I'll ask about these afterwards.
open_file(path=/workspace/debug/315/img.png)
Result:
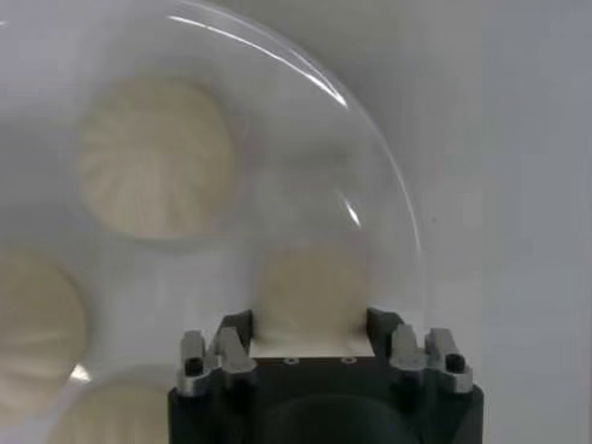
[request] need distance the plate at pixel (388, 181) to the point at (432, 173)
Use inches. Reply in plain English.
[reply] The distance of the plate at pixel (388, 181) from the point at (432, 173) is about 1.9 inches.
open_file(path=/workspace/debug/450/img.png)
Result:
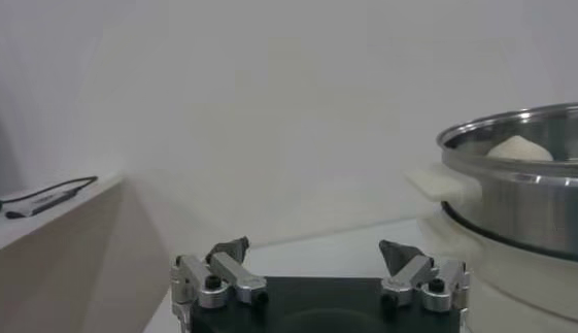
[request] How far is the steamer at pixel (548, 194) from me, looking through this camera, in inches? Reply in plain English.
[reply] Seen from the camera, the steamer at pixel (548, 194) lies at a depth of 9.5 inches.
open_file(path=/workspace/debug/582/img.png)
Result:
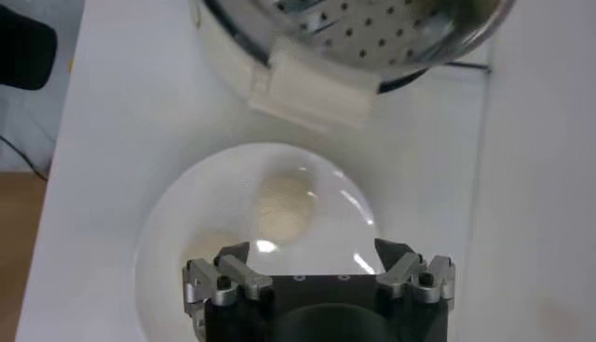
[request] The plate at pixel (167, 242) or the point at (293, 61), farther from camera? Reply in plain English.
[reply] Of the plate at pixel (167, 242) and the point at (293, 61), the more distant from the viewpoint is the plate at pixel (167, 242).
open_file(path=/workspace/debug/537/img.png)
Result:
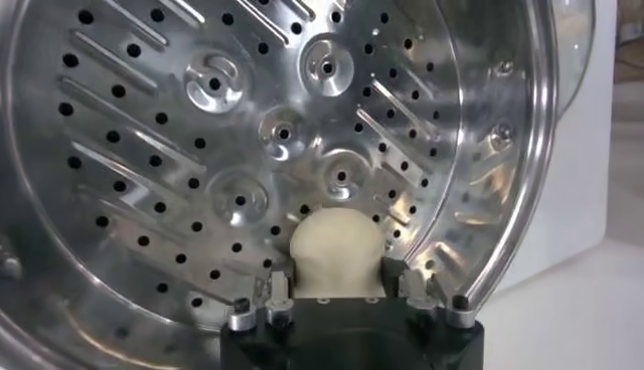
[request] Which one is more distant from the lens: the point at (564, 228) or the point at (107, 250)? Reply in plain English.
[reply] From the camera's viewpoint, the farther of the point at (564, 228) and the point at (107, 250) is the point at (564, 228).
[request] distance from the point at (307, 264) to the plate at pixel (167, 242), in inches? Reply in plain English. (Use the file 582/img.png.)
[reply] The 3D distance between the point at (307, 264) and the plate at pixel (167, 242) comes to 7.1 inches.
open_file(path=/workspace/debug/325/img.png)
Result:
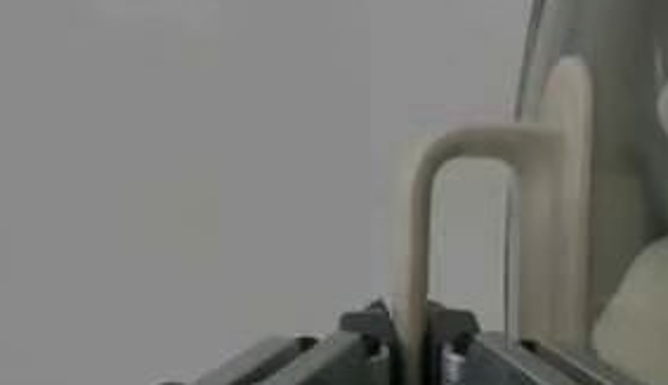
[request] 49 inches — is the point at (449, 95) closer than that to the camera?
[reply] Yes
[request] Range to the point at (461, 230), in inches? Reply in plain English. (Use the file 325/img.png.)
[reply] The depth of the point at (461, 230) is 20.8 inches.
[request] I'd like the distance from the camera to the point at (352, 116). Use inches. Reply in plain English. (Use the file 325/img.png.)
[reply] Measured from the camera, the point at (352, 116) is 20.7 inches away.
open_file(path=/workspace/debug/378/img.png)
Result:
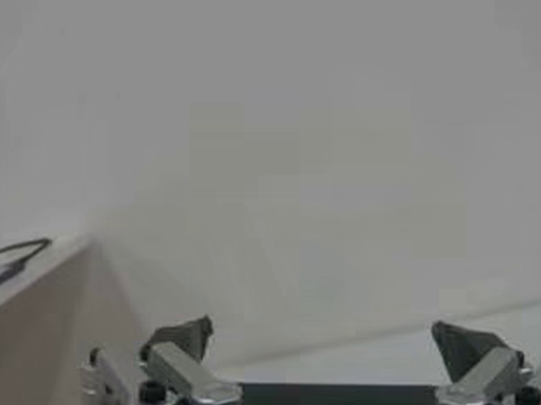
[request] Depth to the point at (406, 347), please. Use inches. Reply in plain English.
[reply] The range from the camera to the point at (406, 347) is 25.2 inches.
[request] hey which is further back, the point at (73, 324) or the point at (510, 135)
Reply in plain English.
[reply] Checking the point at (73, 324) against the point at (510, 135), the farther from the camera turns out to be the point at (73, 324).
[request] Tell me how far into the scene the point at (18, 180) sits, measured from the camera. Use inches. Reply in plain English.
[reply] The point at (18, 180) is at a depth of 27.5 inches.
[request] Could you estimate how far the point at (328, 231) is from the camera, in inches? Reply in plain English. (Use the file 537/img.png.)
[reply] The estimated depth of the point at (328, 231) from the camera is 9.1 inches.
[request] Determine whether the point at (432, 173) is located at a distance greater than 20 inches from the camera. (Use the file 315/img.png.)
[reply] No
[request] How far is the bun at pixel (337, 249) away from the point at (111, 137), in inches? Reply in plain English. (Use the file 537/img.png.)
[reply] The distance of the bun at pixel (337, 249) from the point at (111, 137) is about 6.0 inches.
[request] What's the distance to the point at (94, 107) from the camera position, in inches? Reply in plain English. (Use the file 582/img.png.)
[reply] The distance between the lens and the point at (94, 107) is 13.8 inches.
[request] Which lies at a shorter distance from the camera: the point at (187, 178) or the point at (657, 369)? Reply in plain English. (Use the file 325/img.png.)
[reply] Comparing the point at (187, 178) with the point at (657, 369), the nearer to the camera is the point at (657, 369).
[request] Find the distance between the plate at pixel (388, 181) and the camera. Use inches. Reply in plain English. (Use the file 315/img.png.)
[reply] The depth at the plate at pixel (388, 181) is 9.1 inches.
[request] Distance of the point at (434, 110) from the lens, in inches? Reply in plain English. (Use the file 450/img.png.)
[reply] The camera is separated from the point at (434, 110) by 25.3 inches.
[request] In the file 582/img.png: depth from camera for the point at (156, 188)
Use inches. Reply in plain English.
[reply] The depth of the point at (156, 188) is 14.4 inches.
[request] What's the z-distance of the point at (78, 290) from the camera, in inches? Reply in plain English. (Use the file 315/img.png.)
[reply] The depth at the point at (78, 290) is 7.9 inches.
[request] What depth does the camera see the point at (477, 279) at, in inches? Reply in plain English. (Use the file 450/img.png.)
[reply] The range from the camera to the point at (477, 279) is 13.0 inches.
